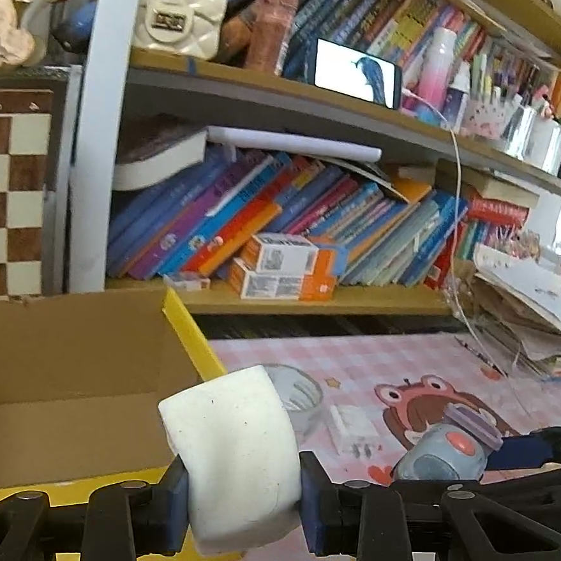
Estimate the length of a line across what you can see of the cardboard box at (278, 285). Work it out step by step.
Physical size ≈ 15.5 cm
Edges: (228, 275), (332, 296)
Size in pixels = √((332 − 228)² + (296 − 275)²) = 106 px
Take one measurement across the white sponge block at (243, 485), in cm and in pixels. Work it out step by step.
Physical size ≈ 5.4 cm
Edges: (215, 379), (259, 546)
Size in pixels = √((259 − 215)² + (546 − 379)²) = 173 px
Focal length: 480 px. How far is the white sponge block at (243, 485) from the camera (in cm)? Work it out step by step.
Distance = focal length × physical size ÷ size in pixels = 480 × 5.4 ÷ 173 = 15.0 cm
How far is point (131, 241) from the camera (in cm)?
58.4
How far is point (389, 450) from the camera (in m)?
0.476
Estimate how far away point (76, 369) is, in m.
0.422
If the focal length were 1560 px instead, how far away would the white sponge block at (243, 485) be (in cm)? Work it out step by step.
Distance = focal length × physical size ÷ size in pixels = 1560 × 5.4 ÷ 173 = 48.7 cm
